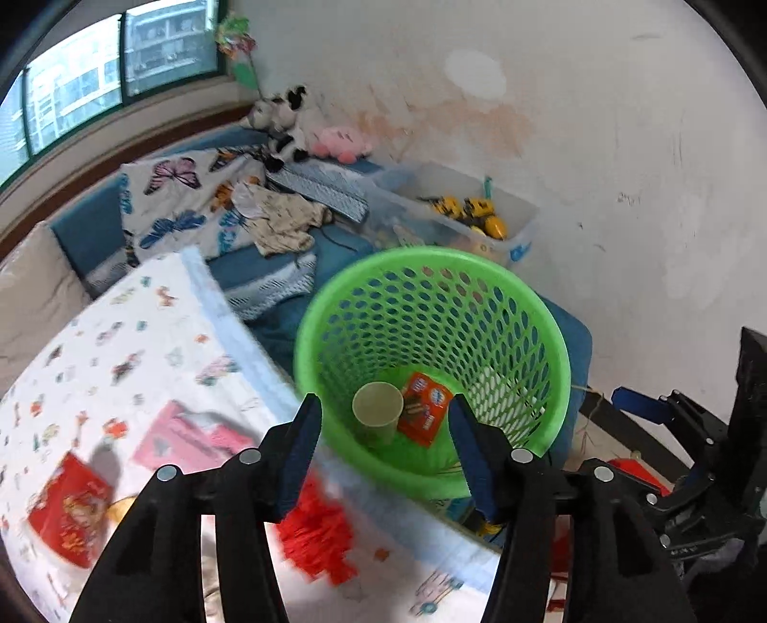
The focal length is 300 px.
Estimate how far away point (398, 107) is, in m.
0.799
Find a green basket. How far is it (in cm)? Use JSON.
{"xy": [446, 314], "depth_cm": 41.0}
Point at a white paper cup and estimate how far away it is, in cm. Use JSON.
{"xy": [377, 403], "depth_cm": 40.4}
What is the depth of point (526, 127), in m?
0.594
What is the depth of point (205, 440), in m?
0.198
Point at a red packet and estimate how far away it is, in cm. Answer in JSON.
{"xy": [427, 398], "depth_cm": 47.6}
